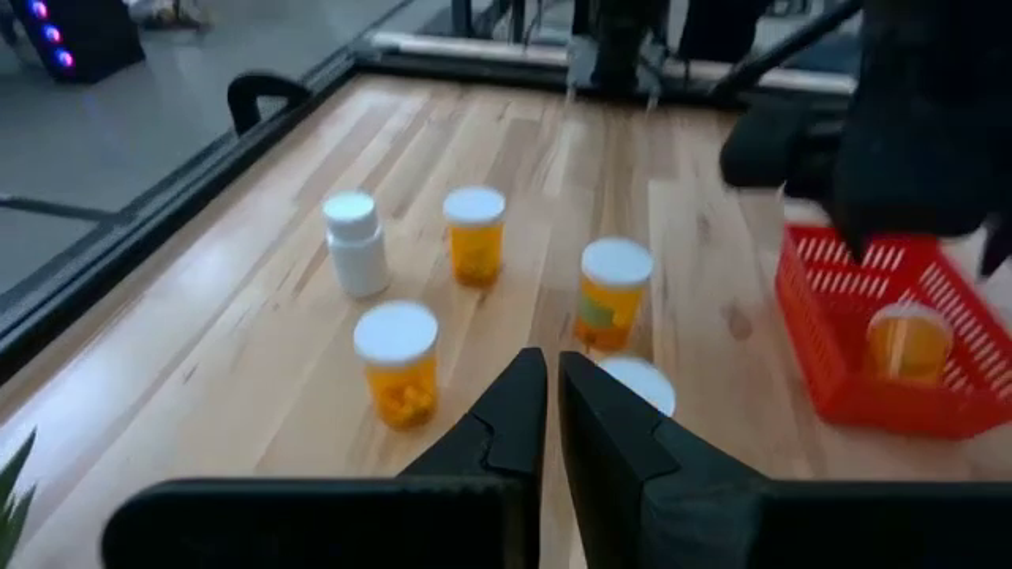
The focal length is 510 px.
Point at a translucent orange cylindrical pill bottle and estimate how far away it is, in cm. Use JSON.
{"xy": [476, 204], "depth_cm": 37.2}
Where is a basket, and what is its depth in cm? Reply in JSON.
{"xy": [834, 291], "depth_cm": 39.5}
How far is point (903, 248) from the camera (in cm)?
37.2
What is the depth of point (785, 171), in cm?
26.9
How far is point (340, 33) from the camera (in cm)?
368.0
